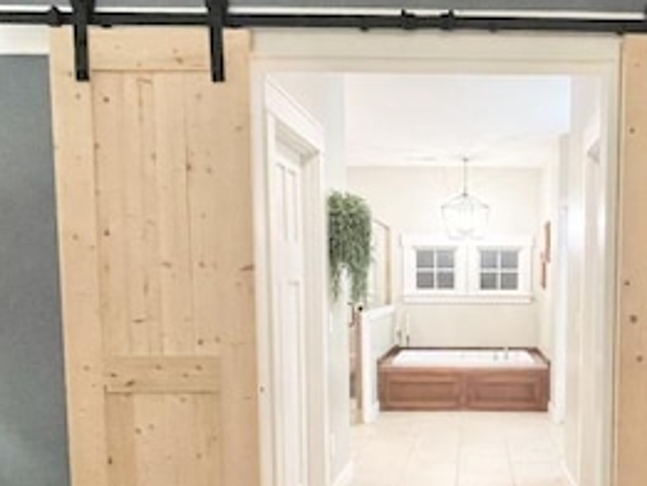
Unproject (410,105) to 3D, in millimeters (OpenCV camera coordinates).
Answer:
(701, -1008, 5199)

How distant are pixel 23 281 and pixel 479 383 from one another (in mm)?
4657

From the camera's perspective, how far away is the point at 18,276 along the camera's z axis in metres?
2.45

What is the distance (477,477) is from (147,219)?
291cm

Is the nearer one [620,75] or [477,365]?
[620,75]

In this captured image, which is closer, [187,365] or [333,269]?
[187,365]

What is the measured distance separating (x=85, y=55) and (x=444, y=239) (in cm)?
636

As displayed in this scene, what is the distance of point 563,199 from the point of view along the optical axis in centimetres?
466

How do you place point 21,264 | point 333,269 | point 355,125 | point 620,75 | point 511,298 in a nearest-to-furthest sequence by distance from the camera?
point 620,75 → point 21,264 → point 333,269 → point 355,125 → point 511,298

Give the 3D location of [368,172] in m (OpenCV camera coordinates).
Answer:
(0.63, -0.83, 8.58)

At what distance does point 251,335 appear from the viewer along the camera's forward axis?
2.20 metres

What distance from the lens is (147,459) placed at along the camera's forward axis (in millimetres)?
2266

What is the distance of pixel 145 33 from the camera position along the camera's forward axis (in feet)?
7.64

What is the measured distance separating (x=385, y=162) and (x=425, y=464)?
4.41 m

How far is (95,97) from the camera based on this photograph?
2348 millimetres

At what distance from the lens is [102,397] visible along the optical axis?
2302 mm

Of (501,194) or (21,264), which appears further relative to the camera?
(501,194)

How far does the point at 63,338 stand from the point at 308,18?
1.28 metres

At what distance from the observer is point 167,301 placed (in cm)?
227

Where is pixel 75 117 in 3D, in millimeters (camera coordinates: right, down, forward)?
(-705, -352, 2356)

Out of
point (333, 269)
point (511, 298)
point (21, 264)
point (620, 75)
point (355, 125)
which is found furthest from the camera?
point (511, 298)

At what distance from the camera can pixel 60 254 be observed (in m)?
2.36

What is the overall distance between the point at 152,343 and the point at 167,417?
0.24 metres
